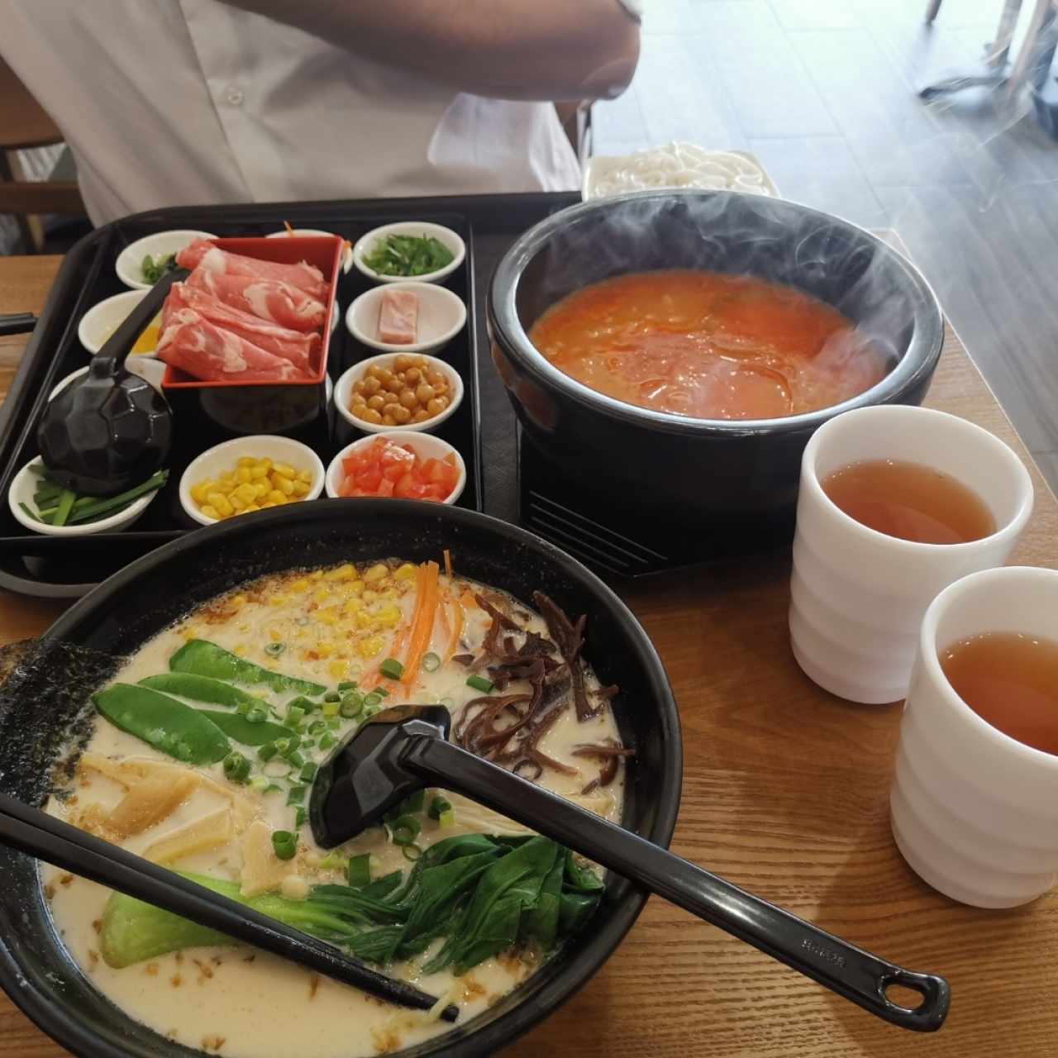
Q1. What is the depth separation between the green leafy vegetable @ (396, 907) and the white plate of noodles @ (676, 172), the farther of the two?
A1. 14.8 inches

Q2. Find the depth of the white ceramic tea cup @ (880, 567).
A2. 18.7 inches

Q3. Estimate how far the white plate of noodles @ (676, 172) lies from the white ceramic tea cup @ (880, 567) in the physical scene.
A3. 16.3 inches

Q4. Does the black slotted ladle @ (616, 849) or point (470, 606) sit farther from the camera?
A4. Point (470, 606)

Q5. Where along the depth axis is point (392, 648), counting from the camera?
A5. 20.7 inches

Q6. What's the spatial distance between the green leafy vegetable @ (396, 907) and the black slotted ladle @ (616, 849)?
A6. 3.2 inches

